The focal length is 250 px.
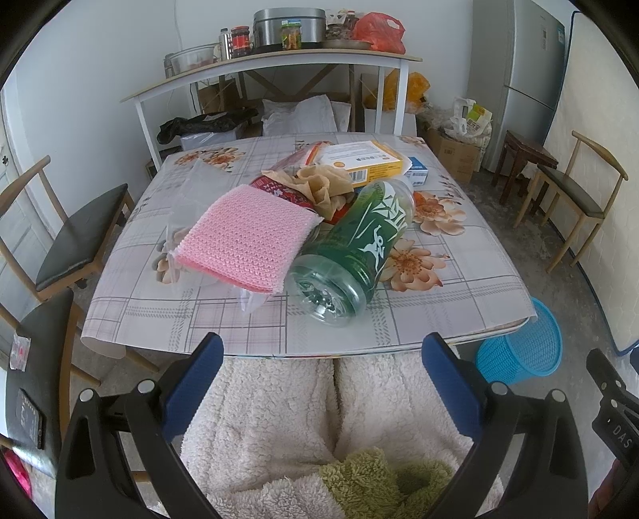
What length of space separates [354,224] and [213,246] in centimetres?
11.8

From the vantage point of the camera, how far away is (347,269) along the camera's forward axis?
6.80 inches

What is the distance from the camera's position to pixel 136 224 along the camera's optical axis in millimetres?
337

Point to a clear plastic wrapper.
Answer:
(251, 300)

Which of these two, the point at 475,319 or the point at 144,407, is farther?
the point at 475,319

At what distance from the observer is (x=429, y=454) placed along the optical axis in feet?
0.497

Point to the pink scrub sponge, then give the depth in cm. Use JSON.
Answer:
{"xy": [243, 239], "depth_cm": 16.5}

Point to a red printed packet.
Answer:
[279, 189]

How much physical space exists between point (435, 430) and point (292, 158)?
0.351 m

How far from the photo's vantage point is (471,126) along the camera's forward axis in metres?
1.274

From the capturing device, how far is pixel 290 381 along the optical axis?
21.4 centimetres

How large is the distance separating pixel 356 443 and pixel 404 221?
0.233 m

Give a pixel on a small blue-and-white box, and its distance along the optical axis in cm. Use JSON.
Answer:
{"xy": [415, 170], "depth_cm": 35.0}

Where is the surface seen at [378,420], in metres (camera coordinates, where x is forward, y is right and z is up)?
(0.193, 0.055, -0.140)

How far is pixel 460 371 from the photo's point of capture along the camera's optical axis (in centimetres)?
7.1

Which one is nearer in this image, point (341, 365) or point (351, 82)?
point (341, 365)

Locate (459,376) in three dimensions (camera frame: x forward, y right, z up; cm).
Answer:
(6.9, 4.8, -3.7)

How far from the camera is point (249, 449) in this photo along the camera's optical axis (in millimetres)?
161

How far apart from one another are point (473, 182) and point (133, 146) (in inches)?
91.23

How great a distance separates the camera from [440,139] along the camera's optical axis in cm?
119.9

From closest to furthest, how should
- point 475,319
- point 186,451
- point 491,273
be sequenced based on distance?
1. point 186,451
2. point 475,319
3. point 491,273
